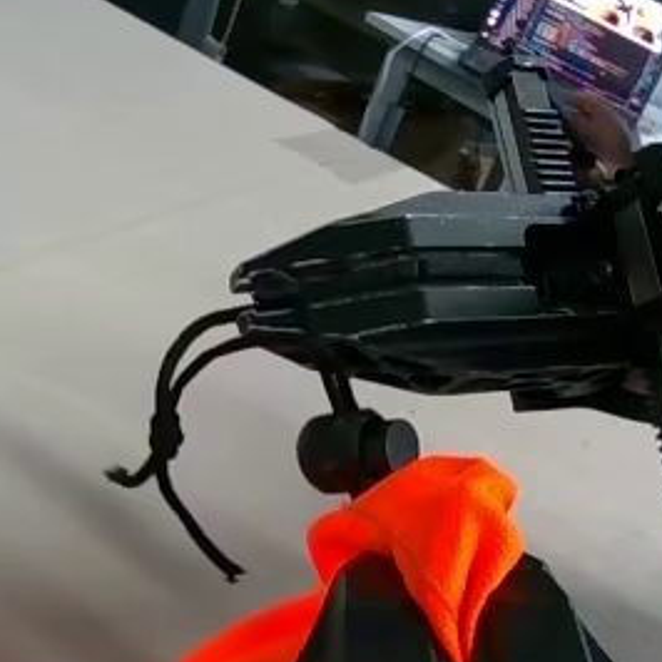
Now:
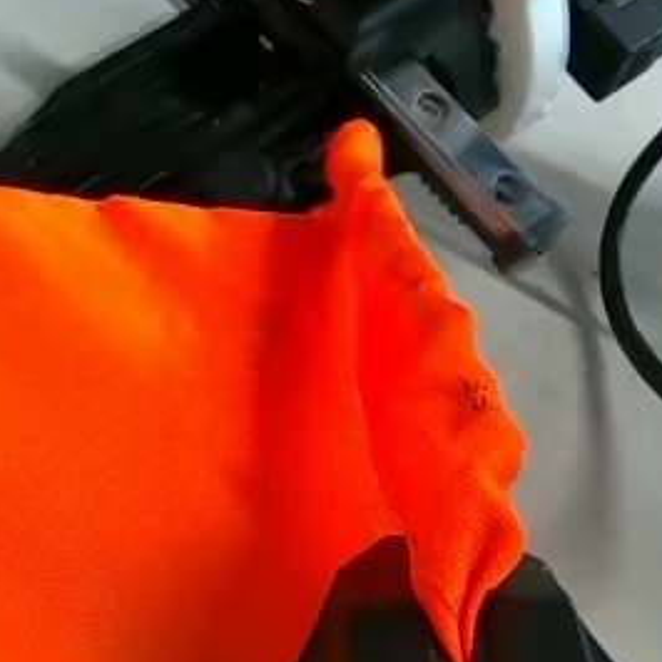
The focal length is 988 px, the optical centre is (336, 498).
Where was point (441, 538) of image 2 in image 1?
on the gripper
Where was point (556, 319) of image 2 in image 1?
out of view
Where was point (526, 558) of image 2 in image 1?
on the gripper
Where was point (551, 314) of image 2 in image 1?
out of view
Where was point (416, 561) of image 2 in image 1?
on the gripper
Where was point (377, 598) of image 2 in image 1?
on the gripper
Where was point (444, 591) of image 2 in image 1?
on the gripper
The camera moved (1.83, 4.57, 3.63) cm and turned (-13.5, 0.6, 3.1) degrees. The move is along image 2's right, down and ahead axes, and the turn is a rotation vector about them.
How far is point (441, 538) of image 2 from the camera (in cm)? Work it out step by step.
Match in image 1: it moves with the camera, so can't triangulate
Estimated depth ≈ 7.8 cm
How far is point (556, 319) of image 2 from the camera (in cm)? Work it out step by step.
Match in image 1: out of view, so can't triangulate
Estimated depth ≈ 23.3 cm
